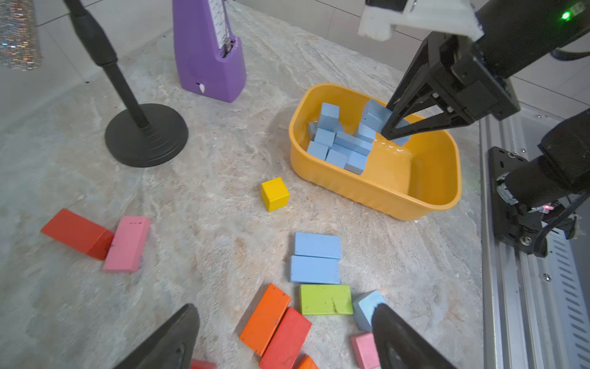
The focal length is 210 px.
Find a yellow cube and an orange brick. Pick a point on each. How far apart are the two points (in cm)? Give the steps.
Yellow cube: at (274, 194), depth ≈ 26.6 cm
Orange brick: at (264, 319), depth ≈ 21.3 cm
Offset across the image ≈ 11.9 cm
Depth offset = 26.6 - 21.3 = 5.3 cm
Distance = √(offset across the image² + depth offset²) = √(11.9² + 5.3²) = 13.0 cm
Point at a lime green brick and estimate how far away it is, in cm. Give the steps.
Location: (325, 298)
Edge pixels: (300, 299), (351, 299)
Span in the image = 351 - 300 = 51 px
Real span ≈ 5.8 cm
Distance from the camera = focal length × real span / span in the image = 210 × 5.8 / 51 = 23.9 cm
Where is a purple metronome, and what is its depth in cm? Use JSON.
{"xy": [207, 57], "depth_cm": 31.4}
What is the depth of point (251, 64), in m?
0.43
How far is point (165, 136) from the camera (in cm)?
30.0
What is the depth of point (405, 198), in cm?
24.7
